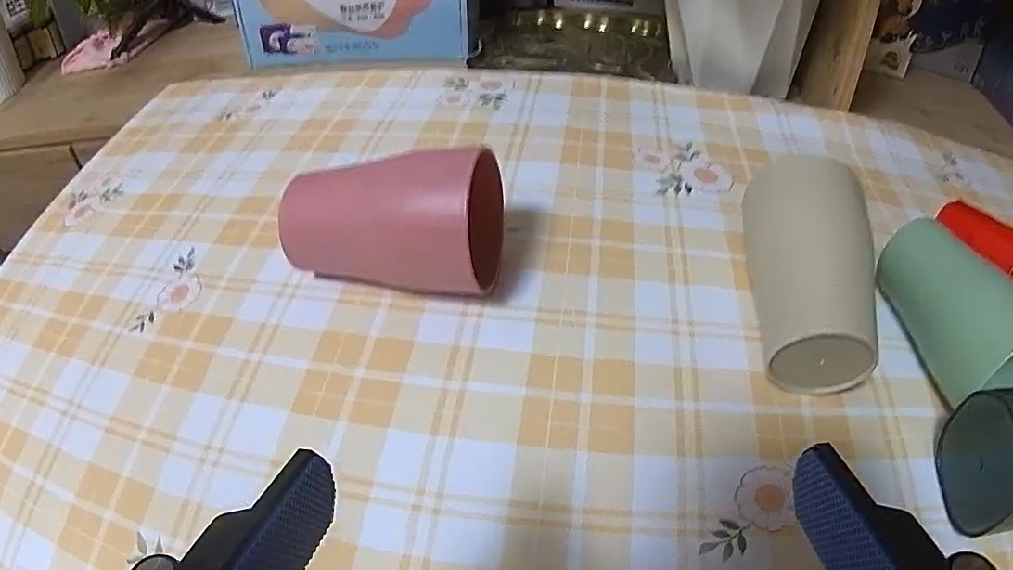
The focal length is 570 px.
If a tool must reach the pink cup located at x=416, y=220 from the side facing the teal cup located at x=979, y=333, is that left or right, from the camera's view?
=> right
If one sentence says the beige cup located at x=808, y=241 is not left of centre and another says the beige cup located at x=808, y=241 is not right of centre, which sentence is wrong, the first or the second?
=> the second
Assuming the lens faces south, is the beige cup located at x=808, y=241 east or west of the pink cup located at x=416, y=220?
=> west
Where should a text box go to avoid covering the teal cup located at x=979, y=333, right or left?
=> left
